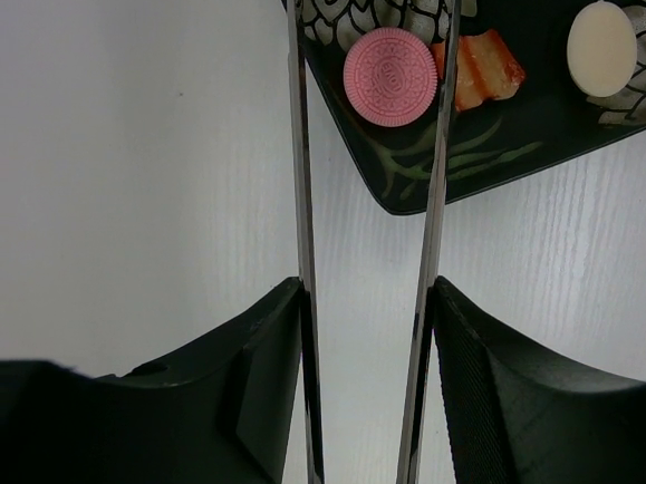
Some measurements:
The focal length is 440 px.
Q: For a person standing where the camera is and facing the same way, which hand, left or right, is farther from the food at (600, 40)?
A: Left.
Q: Suppose this photo were printed on window glass so it reads correctly from indoors. Seen from indoors, is the pink disc at (391, 68) to the left or right of the food at (600, 40)?
A: Left.
